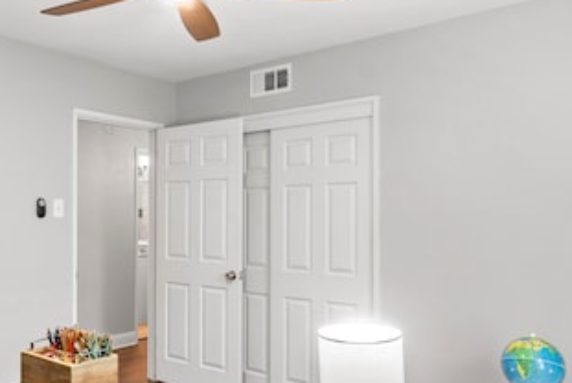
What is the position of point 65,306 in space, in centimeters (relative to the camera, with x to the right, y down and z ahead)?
(-148, 77, 339)

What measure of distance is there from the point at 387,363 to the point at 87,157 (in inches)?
175

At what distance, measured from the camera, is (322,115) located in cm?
372

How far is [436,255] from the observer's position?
3346 millimetres

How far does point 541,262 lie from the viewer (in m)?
3.07

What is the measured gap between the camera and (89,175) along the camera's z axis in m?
5.03

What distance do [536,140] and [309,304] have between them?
1.62 meters

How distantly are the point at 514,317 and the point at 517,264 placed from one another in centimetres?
28

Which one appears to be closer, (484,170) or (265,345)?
(484,170)

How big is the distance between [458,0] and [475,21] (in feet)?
0.77

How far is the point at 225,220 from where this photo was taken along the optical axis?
12.8 ft

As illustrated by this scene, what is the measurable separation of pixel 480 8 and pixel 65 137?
2.56m

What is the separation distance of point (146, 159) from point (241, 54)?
2279 millimetres

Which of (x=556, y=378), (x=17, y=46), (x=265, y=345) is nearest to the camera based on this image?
(x=556, y=378)

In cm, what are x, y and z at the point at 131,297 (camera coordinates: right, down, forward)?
(-160, 109, 537)

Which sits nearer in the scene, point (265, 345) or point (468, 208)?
point (468, 208)

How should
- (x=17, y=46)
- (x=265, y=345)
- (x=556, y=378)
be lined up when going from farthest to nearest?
1. (x=265, y=345)
2. (x=17, y=46)
3. (x=556, y=378)

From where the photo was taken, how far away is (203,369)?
12.8 feet

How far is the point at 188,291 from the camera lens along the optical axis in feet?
13.3

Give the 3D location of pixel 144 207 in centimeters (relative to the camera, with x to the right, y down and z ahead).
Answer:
(-153, 17, 564)

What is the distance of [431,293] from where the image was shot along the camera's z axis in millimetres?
3343

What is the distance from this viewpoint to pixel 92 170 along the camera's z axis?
5069 millimetres
